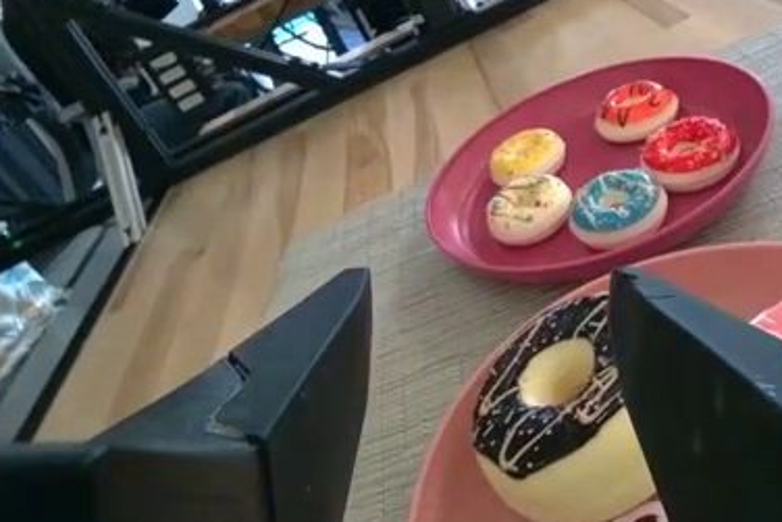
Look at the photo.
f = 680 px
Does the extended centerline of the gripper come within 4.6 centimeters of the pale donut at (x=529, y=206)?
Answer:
no
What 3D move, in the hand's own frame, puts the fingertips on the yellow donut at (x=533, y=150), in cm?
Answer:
right by 4.5 centimeters; down by 6.5 centimeters; forward by 30.0 centimeters
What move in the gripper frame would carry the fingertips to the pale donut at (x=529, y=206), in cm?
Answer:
right by 3.6 centimeters; down by 7.9 centimeters; forward by 24.2 centimeters
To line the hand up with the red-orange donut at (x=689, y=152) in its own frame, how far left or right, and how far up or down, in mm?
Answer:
right by 113 millimeters; down by 44 millimeters
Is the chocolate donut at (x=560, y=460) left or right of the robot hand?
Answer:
right
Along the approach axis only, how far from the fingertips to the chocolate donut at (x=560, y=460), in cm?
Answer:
around 5.8 centimeters
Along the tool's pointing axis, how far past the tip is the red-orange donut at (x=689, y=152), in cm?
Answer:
around 22.8 centimeters
